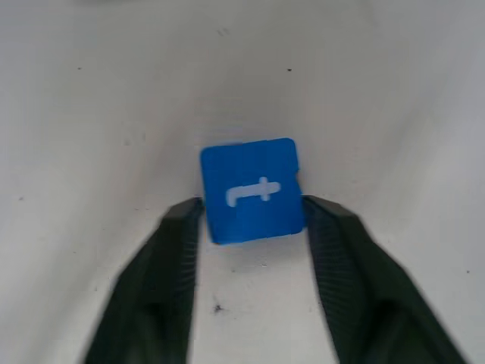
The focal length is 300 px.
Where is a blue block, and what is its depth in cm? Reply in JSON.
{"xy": [253, 193], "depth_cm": 9.6}
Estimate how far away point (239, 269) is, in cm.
10.0
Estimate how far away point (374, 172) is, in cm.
11.3
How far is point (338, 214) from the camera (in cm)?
7.8
